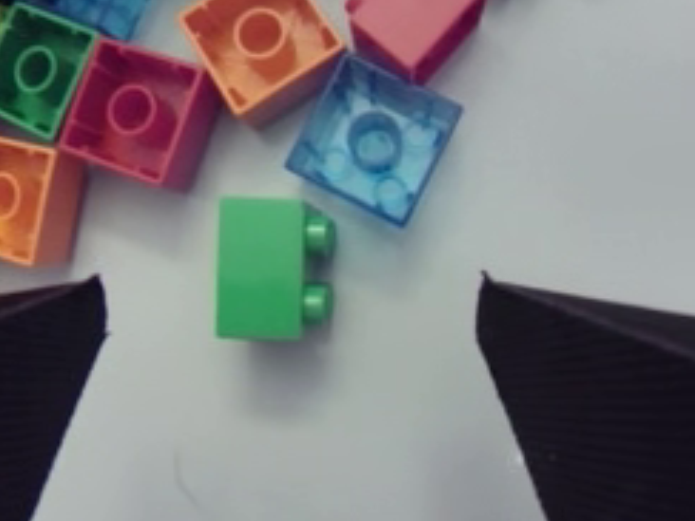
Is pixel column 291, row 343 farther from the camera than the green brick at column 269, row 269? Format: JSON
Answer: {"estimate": true}
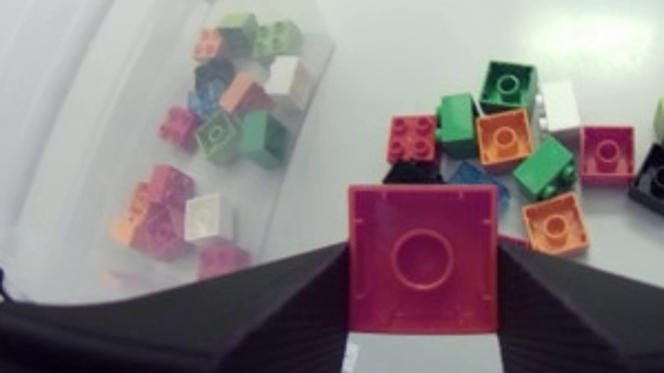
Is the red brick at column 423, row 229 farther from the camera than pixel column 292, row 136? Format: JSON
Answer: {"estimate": false}
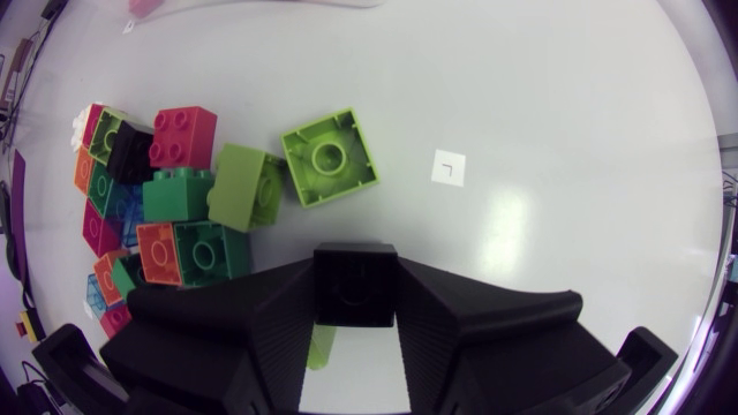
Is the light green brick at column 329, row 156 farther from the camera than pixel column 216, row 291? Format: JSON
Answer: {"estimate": true}
